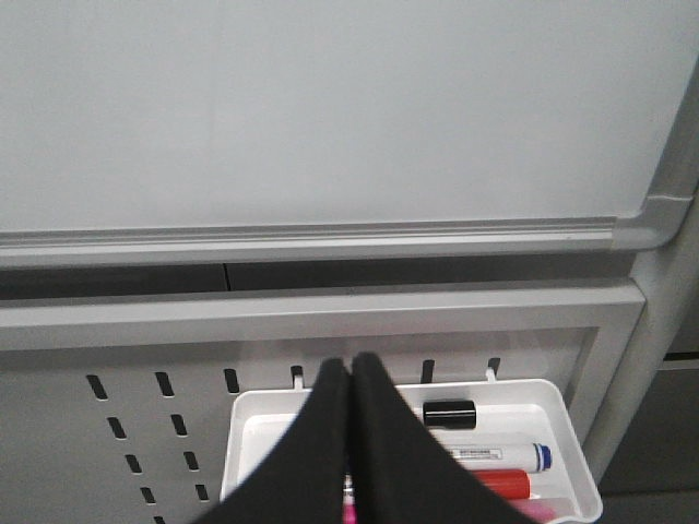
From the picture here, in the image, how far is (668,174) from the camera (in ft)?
0.791

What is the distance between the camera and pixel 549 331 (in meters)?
0.309

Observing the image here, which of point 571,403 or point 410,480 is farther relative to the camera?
point 571,403

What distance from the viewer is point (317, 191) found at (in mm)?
237

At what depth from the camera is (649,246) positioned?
0.258 metres

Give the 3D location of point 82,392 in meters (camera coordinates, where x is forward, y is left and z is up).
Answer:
(0.326, 0.164, -0.086)

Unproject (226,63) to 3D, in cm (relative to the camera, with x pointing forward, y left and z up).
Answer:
(20.1, 4.8, 7.0)

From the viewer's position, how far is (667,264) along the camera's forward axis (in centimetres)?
27.2

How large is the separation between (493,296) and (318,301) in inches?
3.72

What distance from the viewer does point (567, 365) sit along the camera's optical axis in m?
0.333

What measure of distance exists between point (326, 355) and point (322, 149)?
0.142 m

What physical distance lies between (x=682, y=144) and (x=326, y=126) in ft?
0.504

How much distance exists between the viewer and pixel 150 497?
40.3 cm

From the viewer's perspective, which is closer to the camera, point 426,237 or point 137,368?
point 426,237

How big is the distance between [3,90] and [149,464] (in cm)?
27.3

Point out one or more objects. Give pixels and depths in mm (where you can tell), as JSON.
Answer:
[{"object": "white tray", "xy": [524, 390], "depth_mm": 339}, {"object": "whiteboard", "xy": [328, 108], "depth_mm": 214}, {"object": "red marker", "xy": [497, 485]}, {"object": "black cap", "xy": [450, 415], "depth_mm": 331}, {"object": "blue-capped marker", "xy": [497, 455], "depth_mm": 313}]

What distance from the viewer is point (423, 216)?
249 mm
